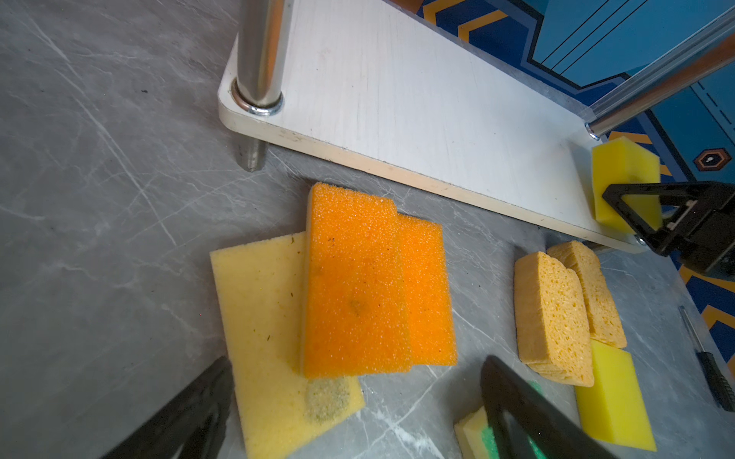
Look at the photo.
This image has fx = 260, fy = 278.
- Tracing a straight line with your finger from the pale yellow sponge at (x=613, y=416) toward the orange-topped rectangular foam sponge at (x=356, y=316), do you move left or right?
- left
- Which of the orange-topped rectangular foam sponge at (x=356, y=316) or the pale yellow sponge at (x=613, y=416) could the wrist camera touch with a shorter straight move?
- the orange-topped rectangular foam sponge
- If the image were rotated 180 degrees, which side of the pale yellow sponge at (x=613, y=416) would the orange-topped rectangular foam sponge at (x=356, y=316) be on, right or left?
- right
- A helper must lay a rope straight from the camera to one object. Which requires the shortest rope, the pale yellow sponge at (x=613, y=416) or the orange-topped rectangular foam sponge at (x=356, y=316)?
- the orange-topped rectangular foam sponge
